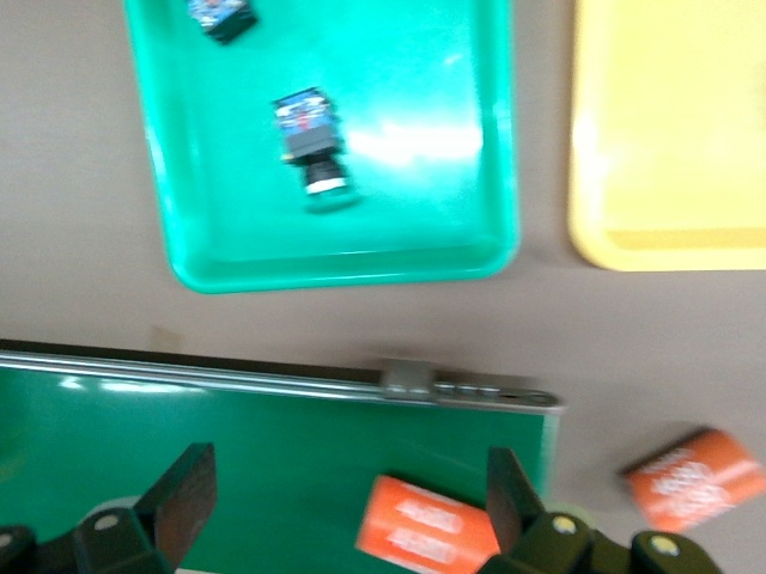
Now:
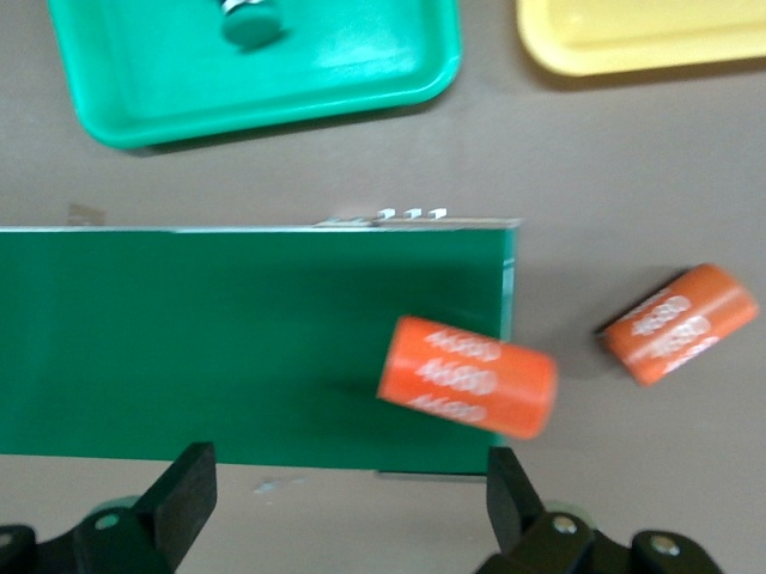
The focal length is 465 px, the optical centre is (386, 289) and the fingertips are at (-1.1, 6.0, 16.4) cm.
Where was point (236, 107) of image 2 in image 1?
[309, 265]
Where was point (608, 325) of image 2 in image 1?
[631, 471]
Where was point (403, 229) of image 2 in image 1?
[458, 408]
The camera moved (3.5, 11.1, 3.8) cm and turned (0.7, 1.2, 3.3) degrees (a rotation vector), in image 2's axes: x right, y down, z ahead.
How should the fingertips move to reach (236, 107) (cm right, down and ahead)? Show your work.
Same point in image 1: (309, 265)
Lens distortion: small
Without the rotation = (309, 265) rotated by (-0.7, -1.2, -3.3) degrees = (298, 275)
Disparity in y = 275 − 107 = 168 px
Pixels from centre = 275 − 289 = -14 px
Depth = (focal length × move down − pixels from centre × move ahead) ÷ disparity = (465 × 11.1 − (-14) × 3.8) ÷ 168 = (5161.5 − (-53.2)) ÷ 168 = 5214.7 ÷ 168 = 31.0 cm
Right of the camera ≈ -10.1 cm
Down from the camera ≈ -12.3 cm
From the fingertips = (right, down, depth) − fingertips = (-10.1, -12.3, 31.0) − (-1.1, 6.0, 16.4) = (-9.0, -18.3, 14.6) cm
Between the fingers? no
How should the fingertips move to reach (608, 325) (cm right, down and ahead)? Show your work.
Same point in image 1: (631, 471)
Lens distortion: small
Without the rotation = (631, 471) rotated by (-0.7, -1.2, -3.3) degrees = (630, 461)
Disparity in y = 461 − 325 = 136 px
Pixels from centre = 461 − 289 = 172 px
Depth = (focal length × move down − pixels from centre × move ahead) ÷ disparity = (465 × 11.1 − 172 × 3.8) ÷ 136 = (5161.5 − 653.6) ÷ 136 = 4507.9 ÷ 136 = 33.1 cm
Right of the camera ≈ 16.0 cm
Down from the camera ≈ 2.7 cm
From the fingertips = (right, down, depth) − fingertips = (16.0, 2.7, 33.1) − (-1.1, 6.0, 16.4) = (17.1, -3.3, 16.7) cm
Between the fingers? no
